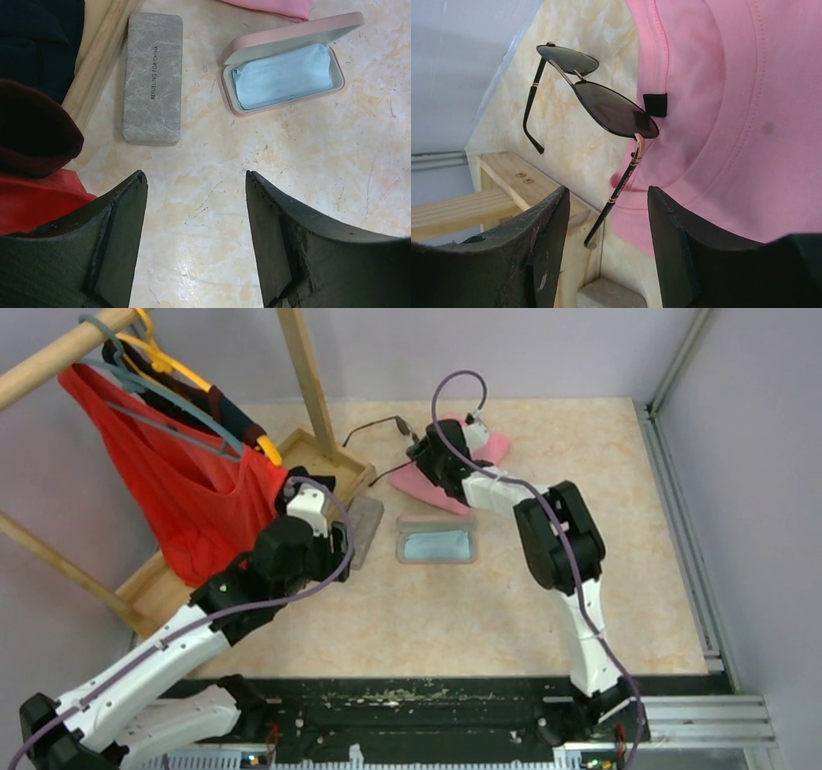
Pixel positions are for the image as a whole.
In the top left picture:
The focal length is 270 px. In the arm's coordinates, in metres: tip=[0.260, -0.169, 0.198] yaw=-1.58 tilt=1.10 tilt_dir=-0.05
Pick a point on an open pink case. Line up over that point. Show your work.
Open pink case: at (335, 28)
Going straight down, the gripper lands at: (184, 193)
Gap right in the picture ≈ 0.161 m
Gap up in the picture ≈ 0.176 m
Picture right, in the arm's axes = (cos(yaw), sin(yaw)) = (cos(-1.58), sin(-1.58)) = (-0.009, -1.000)
Picture up, in the arm's axes = (-sin(yaw), cos(yaw)) = (1.000, -0.009)
Move = gap right × picture right + gap up × picture up = 0.161 × (-0.009, -1.000) + 0.176 × (1.000, -0.009) = (0.175, -0.163) m
Goal = tip + move = (0.260, -0.169) + (0.175, -0.163) = (0.435, -0.332) m
Length of the move = √(0.175² + (-0.163)²) = 0.239 m
Lined up to begin with (within 0.02 m)? 0.239 ≥ 0.02, so no
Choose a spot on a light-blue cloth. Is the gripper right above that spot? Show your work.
Light-blue cloth: at (284, 75)
Going straight down, the gripper lands at: (184, 193)
Gap right in the picture ≈ 0.132 m
Gap up in the picture ≈ 0.156 m
Picture right, in the arm's axes = (cos(yaw), sin(yaw)) = (cos(-1.58), sin(-1.58)) = (-0.009, -1.000)
Picture up, in the arm's axes = (-sin(yaw), cos(yaw)) = (1.000, -0.009)
Move = gap right × picture right + gap up × picture up = 0.132 × (-0.009, -1.000) + 0.156 × (1.000, -0.009) = (0.155, -0.133) m
Goal = tip + move = (0.260, -0.169) + (0.155, -0.133) = (0.415, -0.302) m
Length of the move = √(0.155² + (-0.133)²) = 0.204 m
Lined up (within 0.02 m)? 0.204 ≥ 0.02, so no
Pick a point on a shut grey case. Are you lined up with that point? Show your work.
Shut grey case: at (152, 79)
Going straight down, the gripper lands at: (184, 193)
Gap right in the picture ≈ -0.041 m
Gap up in the picture ≈ 0.129 m
Picture right, in the arm's axes = (cos(yaw), sin(yaw)) = (cos(-1.58), sin(-1.58)) = (-0.009, -1.000)
Picture up, in the arm's axes = (-sin(yaw), cos(yaw)) = (1.000, -0.009)
Move = gap right × picture right + gap up × picture up = -0.041 × (-0.009, -1.000) + 0.129 × (1.000, -0.009) = (0.129, 0.040) m
Goal = tip + move = (0.260, -0.169) + (0.129, 0.040) = (0.389, -0.129) m
Length of the move = √(0.129² + 0.040²) = 0.135 m
Lined up (within 0.02 m)? 0.135 ≥ 0.02, so no
